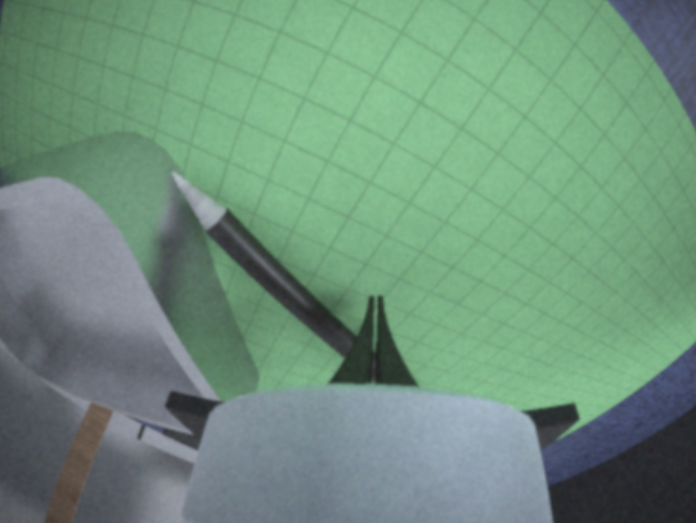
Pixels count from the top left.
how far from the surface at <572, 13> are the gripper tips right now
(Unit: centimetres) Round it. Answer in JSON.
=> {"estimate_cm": 11}
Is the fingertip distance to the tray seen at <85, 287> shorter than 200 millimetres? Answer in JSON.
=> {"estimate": true}
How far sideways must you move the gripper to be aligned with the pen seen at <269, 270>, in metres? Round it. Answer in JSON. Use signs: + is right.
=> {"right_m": -0.04}
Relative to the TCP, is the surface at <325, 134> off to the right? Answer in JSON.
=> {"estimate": false}
